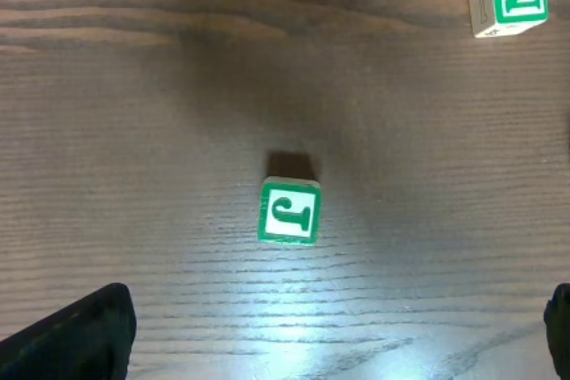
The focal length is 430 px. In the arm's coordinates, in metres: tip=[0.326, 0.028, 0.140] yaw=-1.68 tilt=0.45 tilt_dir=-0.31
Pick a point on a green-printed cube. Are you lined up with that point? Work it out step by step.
Green-printed cube: at (290, 196)
Where the gripper would land: (312, 222)
Offset right in the image ~ -0.010 m
Offset up in the image ~ 0.013 m
Image right, in the arm's axes = (cos(yaw), sin(yaw)) = (cos(-1.68), sin(-1.68)) = (-0.109, -0.994)
Image up, in the arm's axes = (-sin(yaw), cos(yaw)) = (0.994, -0.109)
Move = offset right * image right + offset up * image up = -0.010 * (-0.109, -0.994) + 0.013 * (0.994, -0.109) = (0.014, 0.009) m
Target = tip + move = (0.326, 0.028) + (0.014, 0.009) = (0.340, 0.037) m
Length of the move = sqrt(0.014**2 + 0.009**2) = 0.017 m
Lined up (within 0.02 m)? 0.017 < 0.02, so yes
